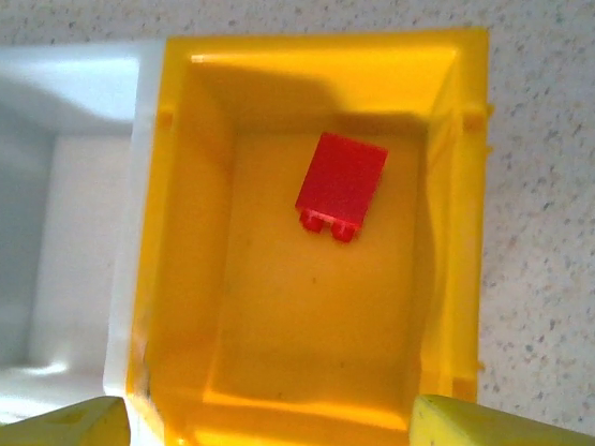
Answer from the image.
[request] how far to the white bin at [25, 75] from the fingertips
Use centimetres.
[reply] 19.3 cm
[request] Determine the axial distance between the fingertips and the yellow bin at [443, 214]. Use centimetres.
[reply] 7.7 cm
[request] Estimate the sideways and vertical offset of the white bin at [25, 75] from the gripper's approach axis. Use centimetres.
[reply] left 11.2 cm / up 6.4 cm
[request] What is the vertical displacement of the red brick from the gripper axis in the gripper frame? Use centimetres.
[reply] up 1.9 cm
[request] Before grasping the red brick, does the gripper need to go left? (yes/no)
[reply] no
